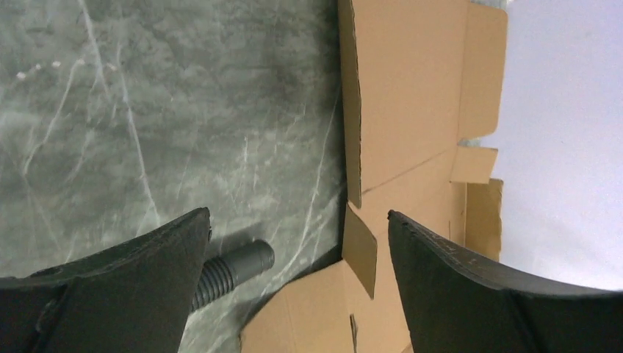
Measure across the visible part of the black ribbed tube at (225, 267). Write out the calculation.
True size ≈ 2.2 cm
Edges: (219, 256), (235, 287)
Size in pixels = sqrt((235 - 219)^2 + (287 - 256)^2) = 35 px
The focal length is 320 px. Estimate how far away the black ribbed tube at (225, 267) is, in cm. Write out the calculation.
Depth = focal length * true size / size in pixels = 320 * 2.2 / 35 = 20.1 cm
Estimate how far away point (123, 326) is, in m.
0.081
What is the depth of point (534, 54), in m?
0.508
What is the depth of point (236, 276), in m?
0.201
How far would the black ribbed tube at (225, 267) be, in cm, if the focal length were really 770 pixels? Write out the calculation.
Depth = focal length * true size / size in pixels = 770 * 2.2 / 35 = 48.4 cm
